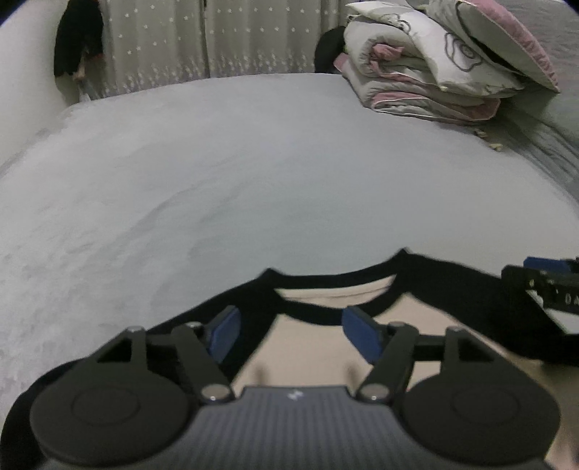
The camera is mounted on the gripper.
Between the spot at column 342, row 262 and the spot at column 198, row 136, the one that comes first in depth is the spot at column 342, row 262.
The camera is separated from the spot at column 446, row 280 by 10.3 inches.
Taking depth into account, the spot at column 342, row 262 and the spot at column 157, row 284 are 8.0 inches apart.
The spot at column 397, row 357 lies at a distance from the spot at column 165, row 302 of about 9.4 inches.
Of the spot at column 157, row 284 and the spot at column 397, row 357, the more remote from the camera is the spot at column 157, row 284.
Between the spot at column 420, row 275 and the spot at column 446, row 280, the distance is 1.3 inches.
